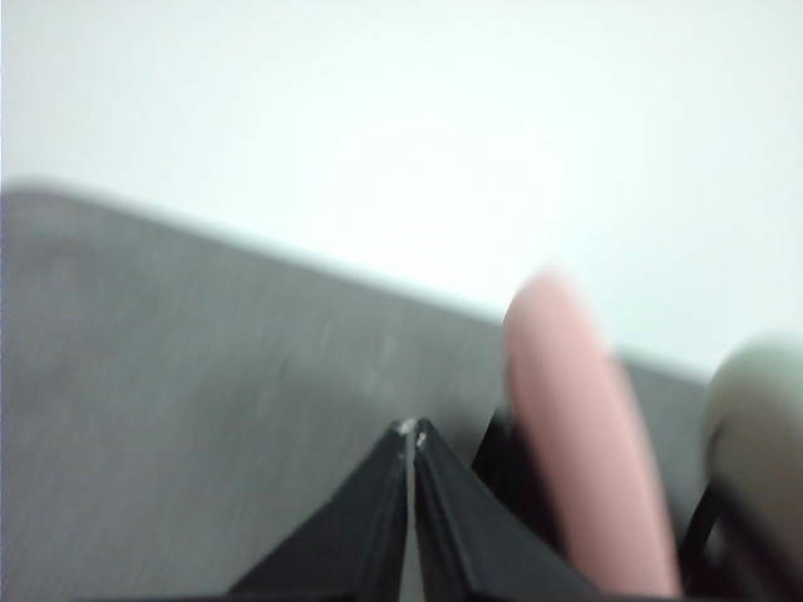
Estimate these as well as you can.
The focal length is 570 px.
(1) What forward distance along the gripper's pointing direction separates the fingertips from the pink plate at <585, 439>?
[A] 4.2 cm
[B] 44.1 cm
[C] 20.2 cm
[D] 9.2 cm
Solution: D
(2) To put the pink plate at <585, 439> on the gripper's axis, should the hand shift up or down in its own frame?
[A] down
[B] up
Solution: A
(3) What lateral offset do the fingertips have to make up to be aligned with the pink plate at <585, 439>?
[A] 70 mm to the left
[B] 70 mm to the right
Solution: B
